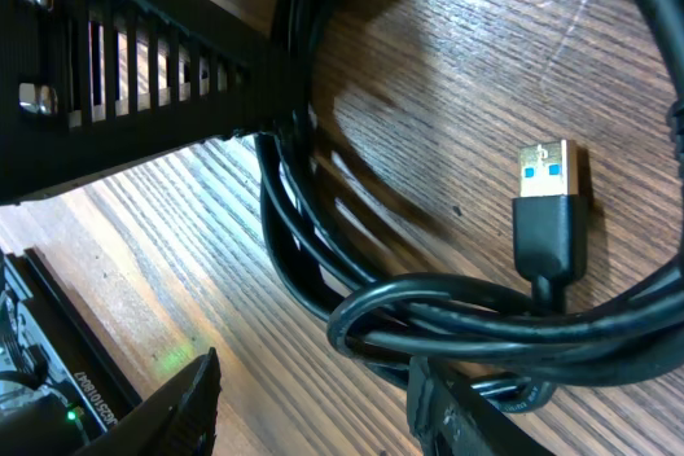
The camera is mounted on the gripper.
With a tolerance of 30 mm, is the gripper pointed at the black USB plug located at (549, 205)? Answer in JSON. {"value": false}
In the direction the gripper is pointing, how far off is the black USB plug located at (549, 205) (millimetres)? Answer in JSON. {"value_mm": 15}
